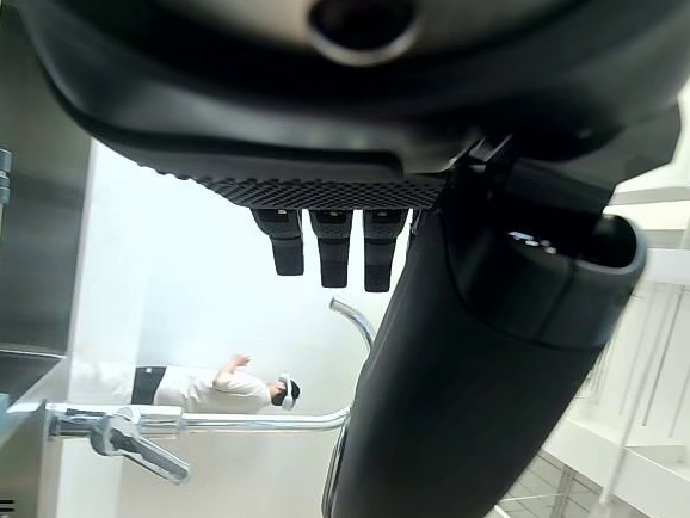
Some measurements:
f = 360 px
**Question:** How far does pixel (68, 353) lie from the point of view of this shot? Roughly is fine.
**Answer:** about 0.43 metres

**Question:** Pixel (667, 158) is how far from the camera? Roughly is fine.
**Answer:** about 0.06 metres

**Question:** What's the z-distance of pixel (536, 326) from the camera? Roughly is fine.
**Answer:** about 0.07 metres

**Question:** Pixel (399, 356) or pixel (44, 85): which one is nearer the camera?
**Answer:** pixel (399, 356)

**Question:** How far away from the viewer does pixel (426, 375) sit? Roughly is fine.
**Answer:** about 0.08 metres

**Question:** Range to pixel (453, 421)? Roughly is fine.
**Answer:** about 0.08 metres

